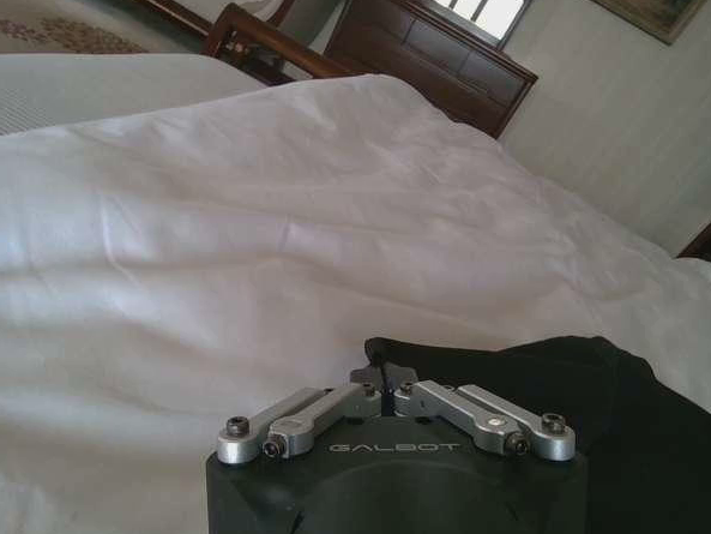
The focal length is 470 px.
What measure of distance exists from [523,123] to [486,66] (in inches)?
26.43

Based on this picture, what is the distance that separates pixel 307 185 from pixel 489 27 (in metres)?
3.063

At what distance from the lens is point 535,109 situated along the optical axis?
3.134 metres

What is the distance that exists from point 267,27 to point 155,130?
1.230 m

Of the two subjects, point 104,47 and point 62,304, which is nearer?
point 62,304

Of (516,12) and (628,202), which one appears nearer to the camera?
(516,12)

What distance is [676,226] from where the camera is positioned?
3235 mm

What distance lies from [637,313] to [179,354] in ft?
2.093

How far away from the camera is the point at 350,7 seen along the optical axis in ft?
8.806

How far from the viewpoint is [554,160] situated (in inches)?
127.27

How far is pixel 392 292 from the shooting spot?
1.126ft

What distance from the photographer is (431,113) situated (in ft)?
3.875

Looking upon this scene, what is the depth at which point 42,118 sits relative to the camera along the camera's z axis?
67.8cm

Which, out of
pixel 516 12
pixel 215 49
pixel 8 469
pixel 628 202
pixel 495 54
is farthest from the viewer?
pixel 628 202

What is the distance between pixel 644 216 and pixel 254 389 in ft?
12.126

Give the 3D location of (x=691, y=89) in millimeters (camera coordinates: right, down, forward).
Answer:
(2071, -1095, 2903)

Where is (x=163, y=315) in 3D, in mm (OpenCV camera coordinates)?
(-83, 21, 204)

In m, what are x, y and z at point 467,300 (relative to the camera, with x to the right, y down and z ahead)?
(0.095, 0.029, 0.405)

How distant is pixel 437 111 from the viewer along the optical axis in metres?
1.258

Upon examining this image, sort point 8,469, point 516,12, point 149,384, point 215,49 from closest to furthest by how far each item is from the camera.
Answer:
point 8,469, point 149,384, point 215,49, point 516,12

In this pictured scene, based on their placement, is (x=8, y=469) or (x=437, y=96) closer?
(x=8, y=469)

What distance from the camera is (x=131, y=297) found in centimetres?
20.3

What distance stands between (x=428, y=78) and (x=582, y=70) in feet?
3.457
